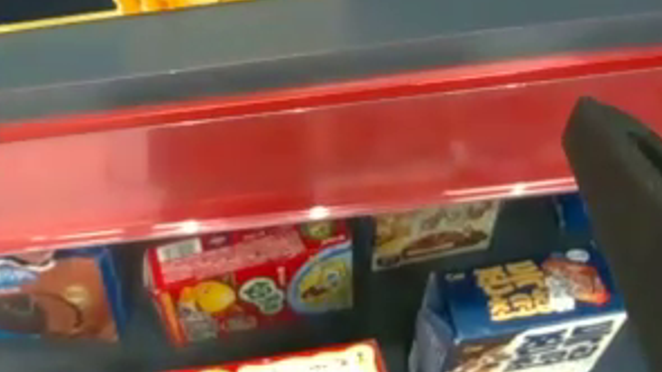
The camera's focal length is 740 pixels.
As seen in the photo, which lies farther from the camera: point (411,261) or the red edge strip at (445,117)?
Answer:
Point (411,261).
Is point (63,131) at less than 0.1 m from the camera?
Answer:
No.
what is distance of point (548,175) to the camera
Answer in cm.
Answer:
23.0 cm.
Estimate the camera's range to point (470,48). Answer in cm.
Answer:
21.7 cm.
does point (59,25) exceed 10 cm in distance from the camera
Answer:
Yes.
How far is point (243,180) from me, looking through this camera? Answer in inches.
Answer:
8.3 in.
